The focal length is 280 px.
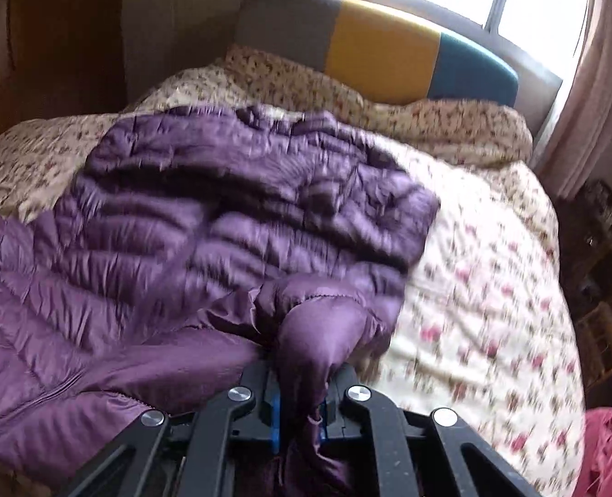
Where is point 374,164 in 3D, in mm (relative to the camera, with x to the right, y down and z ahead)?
(104, -127, 402)

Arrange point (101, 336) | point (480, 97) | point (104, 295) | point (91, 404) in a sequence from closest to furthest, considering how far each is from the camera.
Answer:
point (91, 404)
point (101, 336)
point (104, 295)
point (480, 97)

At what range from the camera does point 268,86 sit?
90.0 centimetres

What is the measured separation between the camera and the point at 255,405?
7.1 cm

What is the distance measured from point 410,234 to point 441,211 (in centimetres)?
13.8

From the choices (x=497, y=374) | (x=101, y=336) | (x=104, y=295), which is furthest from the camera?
(x=497, y=374)

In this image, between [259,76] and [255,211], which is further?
[259,76]

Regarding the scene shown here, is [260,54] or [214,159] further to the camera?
[260,54]

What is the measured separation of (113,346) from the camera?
0.571ft

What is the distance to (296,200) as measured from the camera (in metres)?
0.314

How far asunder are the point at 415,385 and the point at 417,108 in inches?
35.97

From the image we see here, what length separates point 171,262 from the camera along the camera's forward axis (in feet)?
0.818

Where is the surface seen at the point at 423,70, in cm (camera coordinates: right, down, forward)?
(42.4, -64.5, 79.4)

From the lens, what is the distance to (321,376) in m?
0.080

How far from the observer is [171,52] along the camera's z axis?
3.772ft

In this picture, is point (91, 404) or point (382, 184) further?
point (382, 184)

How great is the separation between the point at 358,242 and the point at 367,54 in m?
0.863

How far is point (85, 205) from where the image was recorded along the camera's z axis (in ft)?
0.883

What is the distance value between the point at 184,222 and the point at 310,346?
0.802 ft

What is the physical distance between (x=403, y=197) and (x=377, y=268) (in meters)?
0.129

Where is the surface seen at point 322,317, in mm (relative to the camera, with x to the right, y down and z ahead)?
(6, 26, 103)

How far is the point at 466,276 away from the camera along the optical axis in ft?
1.064

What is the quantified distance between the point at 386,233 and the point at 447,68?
2.975 feet
